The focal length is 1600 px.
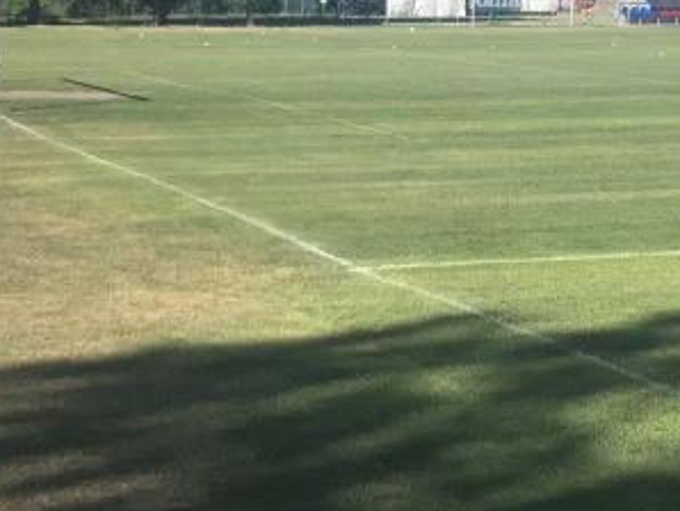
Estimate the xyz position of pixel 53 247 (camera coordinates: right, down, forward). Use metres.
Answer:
(-2.38, -0.07, 13.37)

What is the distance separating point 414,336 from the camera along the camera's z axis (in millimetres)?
10183

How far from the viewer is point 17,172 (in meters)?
18.4

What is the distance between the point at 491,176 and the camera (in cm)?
1843

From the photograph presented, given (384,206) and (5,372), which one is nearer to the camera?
(5,372)

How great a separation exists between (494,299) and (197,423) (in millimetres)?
3784

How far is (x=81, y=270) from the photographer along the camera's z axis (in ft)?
40.7

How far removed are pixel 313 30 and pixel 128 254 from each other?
59.3 metres

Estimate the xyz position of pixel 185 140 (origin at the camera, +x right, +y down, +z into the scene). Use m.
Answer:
(-2.14, -1.60, 22.28)

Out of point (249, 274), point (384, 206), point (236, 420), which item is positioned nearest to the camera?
point (236, 420)

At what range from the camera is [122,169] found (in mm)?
18772

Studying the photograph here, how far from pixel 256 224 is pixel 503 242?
2.35 meters

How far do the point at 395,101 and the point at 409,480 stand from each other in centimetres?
2228

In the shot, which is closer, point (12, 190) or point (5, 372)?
point (5, 372)

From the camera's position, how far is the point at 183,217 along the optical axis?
594 inches

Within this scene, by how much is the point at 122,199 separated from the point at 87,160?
3521 millimetres

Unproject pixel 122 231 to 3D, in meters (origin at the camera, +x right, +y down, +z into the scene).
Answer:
(-1.94, -0.21, 14.28)

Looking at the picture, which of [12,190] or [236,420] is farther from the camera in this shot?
[12,190]

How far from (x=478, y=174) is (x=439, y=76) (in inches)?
720

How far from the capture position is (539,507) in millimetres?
6828

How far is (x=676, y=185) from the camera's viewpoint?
58.5 feet

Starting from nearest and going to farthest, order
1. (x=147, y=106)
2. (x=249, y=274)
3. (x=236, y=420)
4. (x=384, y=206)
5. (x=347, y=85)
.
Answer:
1. (x=236, y=420)
2. (x=249, y=274)
3. (x=384, y=206)
4. (x=147, y=106)
5. (x=347, y=85)

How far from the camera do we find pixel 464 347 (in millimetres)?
9883
